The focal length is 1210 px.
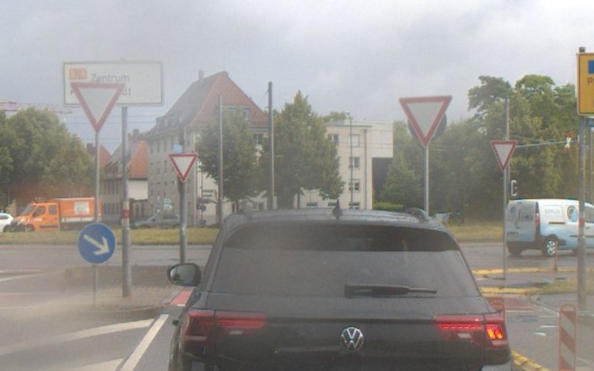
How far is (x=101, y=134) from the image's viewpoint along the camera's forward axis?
18.1 m

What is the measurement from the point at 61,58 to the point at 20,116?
127 centimetres

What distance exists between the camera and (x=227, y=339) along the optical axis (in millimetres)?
5685

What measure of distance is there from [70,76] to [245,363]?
16999mm

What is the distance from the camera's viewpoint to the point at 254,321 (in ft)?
18.7

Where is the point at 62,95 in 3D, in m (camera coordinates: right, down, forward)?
(-4.20, -1.53, 21.69)

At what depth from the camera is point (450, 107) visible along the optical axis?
59.8 ft

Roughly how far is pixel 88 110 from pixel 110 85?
13.5ft

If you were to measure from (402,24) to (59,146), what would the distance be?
23.7 ft

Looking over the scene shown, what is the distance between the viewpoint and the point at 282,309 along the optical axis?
5.68 m

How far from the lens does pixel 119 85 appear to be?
72.7 feet

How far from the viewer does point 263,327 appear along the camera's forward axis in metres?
5.64

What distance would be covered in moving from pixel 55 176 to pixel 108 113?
1.19 metres

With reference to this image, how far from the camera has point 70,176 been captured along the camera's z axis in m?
17.9

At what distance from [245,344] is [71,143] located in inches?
498

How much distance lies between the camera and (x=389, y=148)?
1840 centimetres

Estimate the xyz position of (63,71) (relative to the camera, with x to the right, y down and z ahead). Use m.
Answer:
(-4.27, -1.98, 22.11)

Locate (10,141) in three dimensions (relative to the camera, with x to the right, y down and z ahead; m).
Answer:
(-4.22, -0.61, 17.75)
